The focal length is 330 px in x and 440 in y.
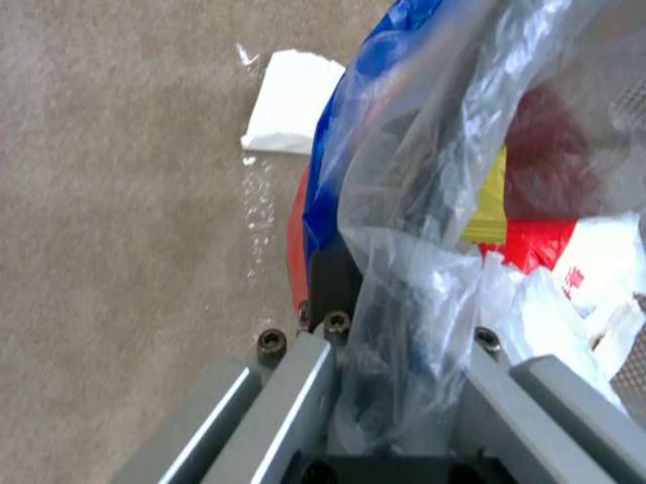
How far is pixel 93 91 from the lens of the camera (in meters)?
0.418

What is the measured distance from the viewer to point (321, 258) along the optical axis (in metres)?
0.126

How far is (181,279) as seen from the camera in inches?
16.69

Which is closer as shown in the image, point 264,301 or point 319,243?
point 319,243

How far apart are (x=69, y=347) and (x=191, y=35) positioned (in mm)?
340

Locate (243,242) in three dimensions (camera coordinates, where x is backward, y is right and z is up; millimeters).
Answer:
(-448, -107, -1)

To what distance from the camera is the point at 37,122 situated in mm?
400

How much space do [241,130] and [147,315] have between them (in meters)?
0.221

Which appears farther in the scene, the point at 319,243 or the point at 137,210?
the point at 137,210

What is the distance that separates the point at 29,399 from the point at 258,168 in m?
0.338

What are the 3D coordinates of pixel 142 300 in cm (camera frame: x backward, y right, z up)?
(-41.1, -22.6, -5.6)

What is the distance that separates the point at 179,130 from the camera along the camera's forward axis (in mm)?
440

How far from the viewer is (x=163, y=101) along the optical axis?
438 millimetres

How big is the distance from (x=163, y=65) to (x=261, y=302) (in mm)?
275

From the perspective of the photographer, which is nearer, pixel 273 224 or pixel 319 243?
pixel 319 243

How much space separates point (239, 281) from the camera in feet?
1.451

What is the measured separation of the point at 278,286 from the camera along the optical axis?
0.456 metres

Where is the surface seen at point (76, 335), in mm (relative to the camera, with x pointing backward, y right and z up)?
(-389, -294, -84)

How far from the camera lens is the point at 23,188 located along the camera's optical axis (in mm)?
389

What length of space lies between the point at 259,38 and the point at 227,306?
11.59 inches

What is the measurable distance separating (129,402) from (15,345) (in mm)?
132
